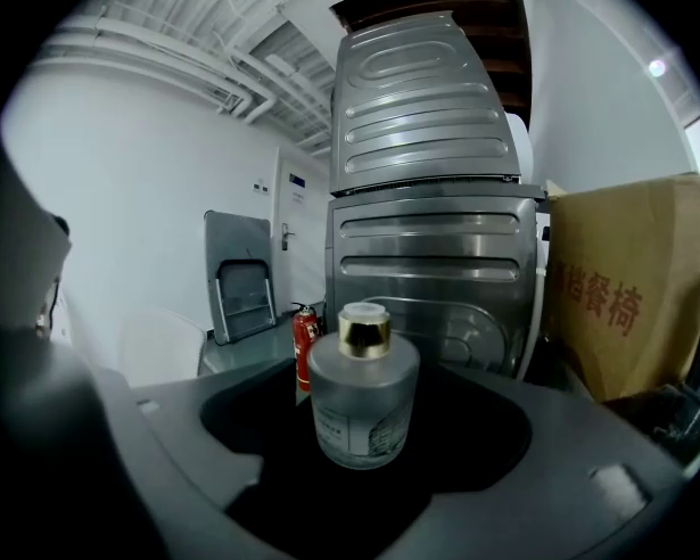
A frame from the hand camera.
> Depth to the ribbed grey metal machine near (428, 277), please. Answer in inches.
13.8 inches.
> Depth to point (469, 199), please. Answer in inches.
11.4 inches.
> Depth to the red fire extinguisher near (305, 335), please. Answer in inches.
30.5 inches.
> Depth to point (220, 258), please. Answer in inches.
47.5 inches.
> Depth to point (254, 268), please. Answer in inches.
58.6 inches.
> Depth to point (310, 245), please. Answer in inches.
95.3 inches.
